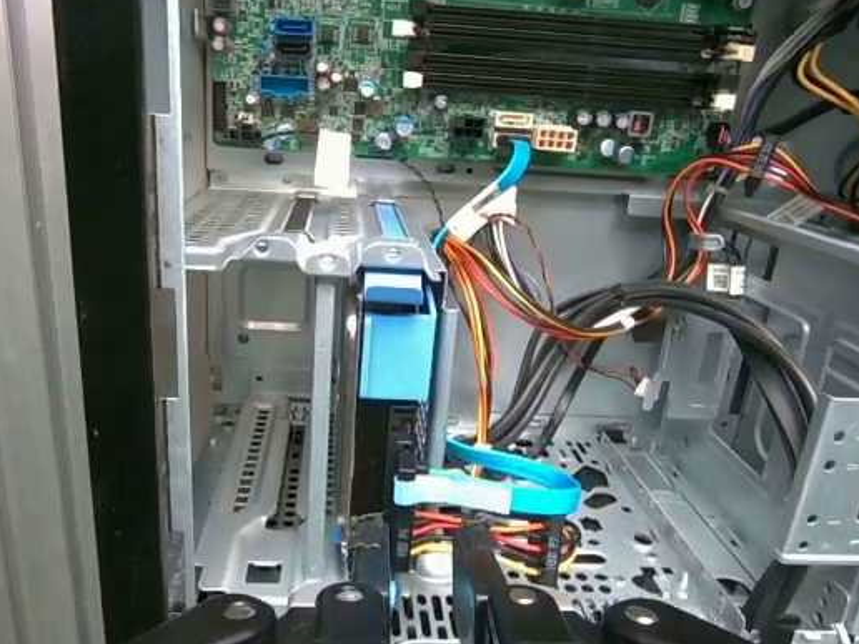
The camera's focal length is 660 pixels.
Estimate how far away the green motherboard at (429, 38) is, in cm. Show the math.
True size ~ 23.8 cm
Edge pixels: (210, 38), (751, 38)
Size in the image = 751 - 210 = 541 px
Distance from the camera = focal length * true size / size in the image = 660 * 23.8 / 541 = 29.0 cm
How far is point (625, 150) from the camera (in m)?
0.308
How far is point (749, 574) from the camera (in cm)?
27.3
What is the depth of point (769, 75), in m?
0.298
